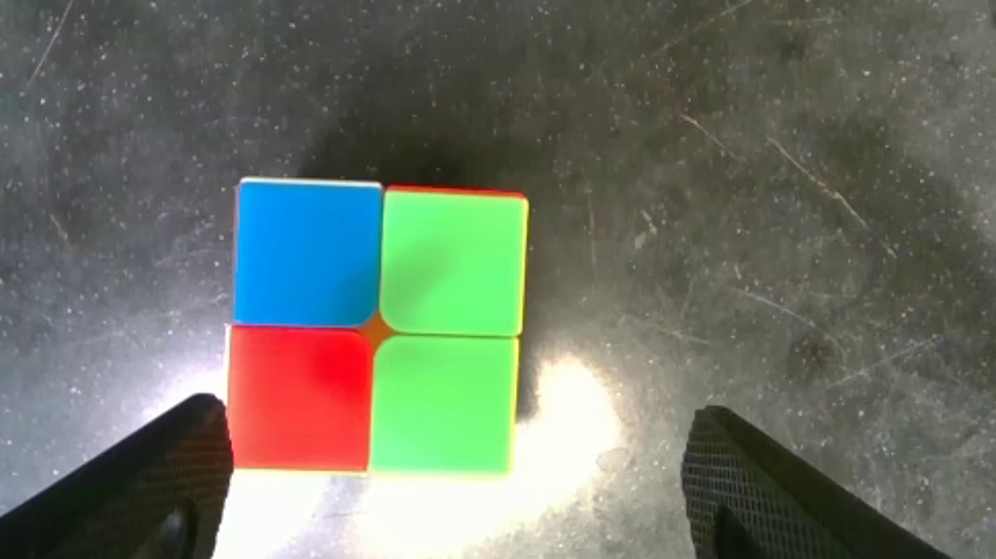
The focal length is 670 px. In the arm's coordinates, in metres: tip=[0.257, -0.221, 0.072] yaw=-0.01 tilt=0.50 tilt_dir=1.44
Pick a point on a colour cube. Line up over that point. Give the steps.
Colour cube: pixel (380, 324)
Where the gripper would land: (451, 374)
Offset right in the image ≈ -0.013 m
Offset up in the image ≈ 0.009 m
Image right, in the arm's axes = (cos(yaw), sin(yaw)) = (cos(-0.01), sin(-0.01)) = (1.000, -0.010)
Image up, in the arm's axes = (-sin(yaw), cos(yaw)) = (0.010, 1.000)
Move = offset right × image right + offset up × image up = -0.013 × (1.000, -0.010) + 0.009 × (0.010, 1.000) = (-0.013, 0.009) m
Target = tip + move = (0.257, -0.221) + (-0.013, 0.009) = (0.244, -0.212) m
Length of the move = √((-0.013)² + 0.009²) = 0.016 m
Lined up to begin with (within 0.02 m)? 0.016 < 0.02, so yes
